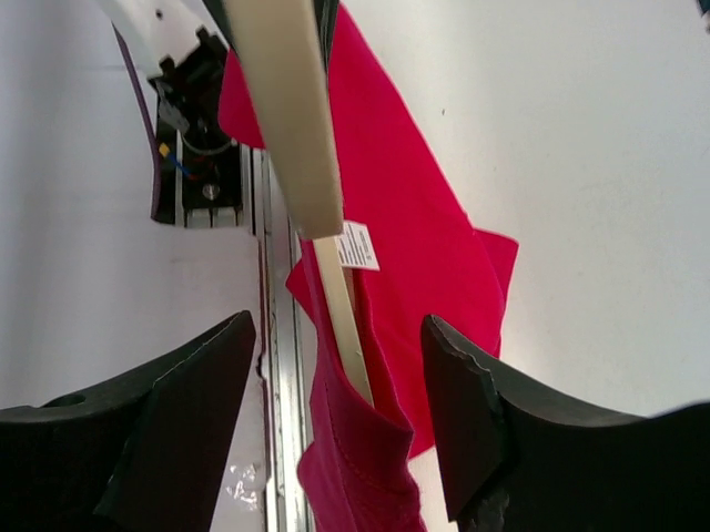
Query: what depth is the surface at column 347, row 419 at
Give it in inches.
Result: About 5.8 in
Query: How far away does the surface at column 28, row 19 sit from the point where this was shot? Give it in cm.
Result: About 55.5 cm
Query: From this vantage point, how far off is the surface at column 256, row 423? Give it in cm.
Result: About 45.2 cm
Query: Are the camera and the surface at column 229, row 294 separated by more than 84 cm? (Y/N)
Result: N
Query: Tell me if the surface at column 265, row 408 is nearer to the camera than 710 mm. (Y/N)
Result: Y
